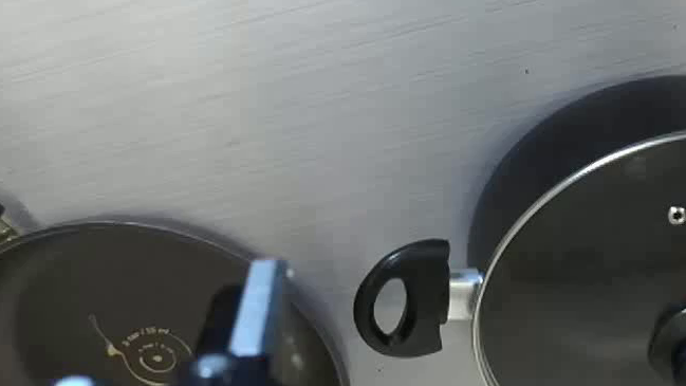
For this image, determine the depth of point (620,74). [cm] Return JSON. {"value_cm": 49.1}
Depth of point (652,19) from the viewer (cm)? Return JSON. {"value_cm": 47.4}
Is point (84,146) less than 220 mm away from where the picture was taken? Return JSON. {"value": false}
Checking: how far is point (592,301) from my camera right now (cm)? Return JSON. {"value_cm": 45.4}
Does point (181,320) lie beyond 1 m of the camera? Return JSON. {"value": false}
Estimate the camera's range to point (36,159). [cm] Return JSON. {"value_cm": 54.0}
